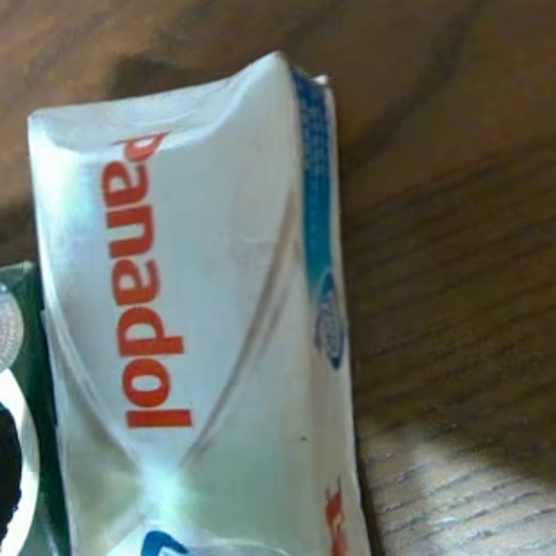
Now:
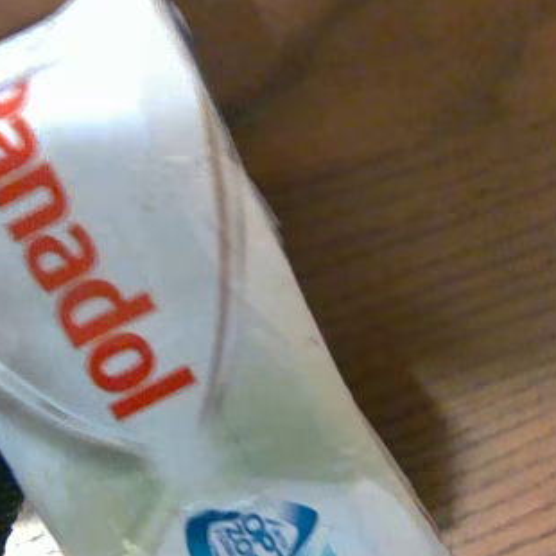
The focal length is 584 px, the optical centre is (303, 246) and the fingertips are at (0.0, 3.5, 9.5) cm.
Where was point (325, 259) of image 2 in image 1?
[499, 255]
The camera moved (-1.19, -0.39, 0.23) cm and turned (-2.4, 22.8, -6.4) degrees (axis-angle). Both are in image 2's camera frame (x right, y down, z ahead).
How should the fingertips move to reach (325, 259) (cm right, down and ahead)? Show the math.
In image 1: (499, 255)
Lens distortion: small
Corrected for the turn = (499, 255) rotated by (2.4, -22.8, 6.4) degrees = (259, 238)
Shift in x = 259 − 325 = -66 px
Pixels from centre = 259 − 303 = -44 px
Depth = (focal length × move right − pixels from centre × move ahead) / shift = (584 × (-1.19) − (-44) × 0.23) / (-66) = (-694.96 − (-10.12)) / (-66) = -684.84 / (-66) = 10.4 cm
Right of the camera = (x − centre x) × depth / focal length = (325 − 303) × 10.4 / 584 = 0.4 cm
Down from the camera = (y − centre y) × depth / focal length = (259 − 246) × 10.4 / 584 = 0.2 cm
Offset = (right, down, depth) − fingertips = (0.4, 0.2, 10.4) − (0.0, 3.5, 9.5) = (0.4, -3.3, 0.9) cm
Would closing now pinch that exact spot? no
